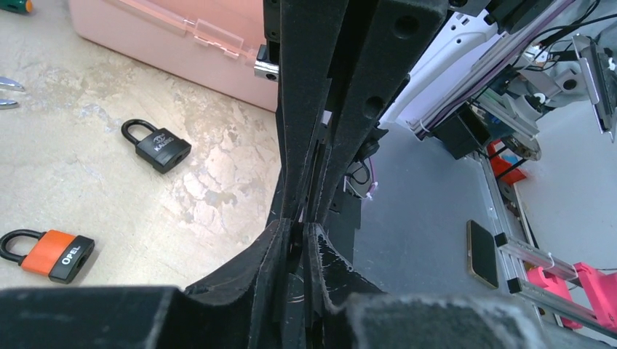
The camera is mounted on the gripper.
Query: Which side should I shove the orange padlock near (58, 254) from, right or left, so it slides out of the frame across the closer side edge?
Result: right
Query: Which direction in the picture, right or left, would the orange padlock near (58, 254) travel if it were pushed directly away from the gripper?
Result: left
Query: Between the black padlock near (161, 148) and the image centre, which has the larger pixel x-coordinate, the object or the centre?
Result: the centre
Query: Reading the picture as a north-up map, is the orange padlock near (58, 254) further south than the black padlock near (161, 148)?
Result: yes
